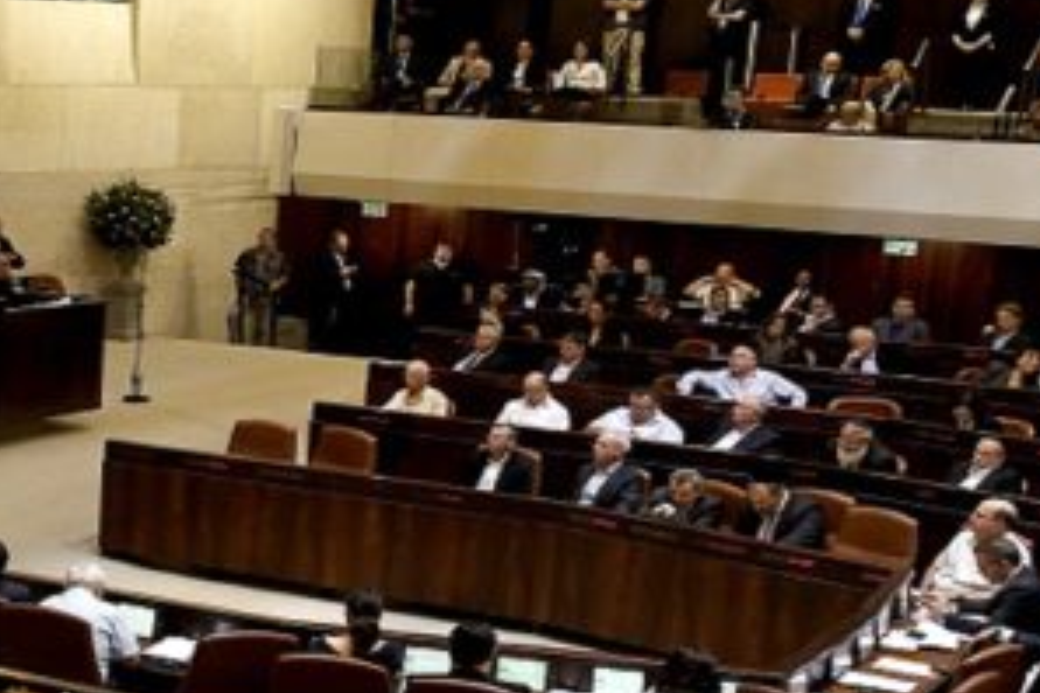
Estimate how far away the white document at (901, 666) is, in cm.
896.9
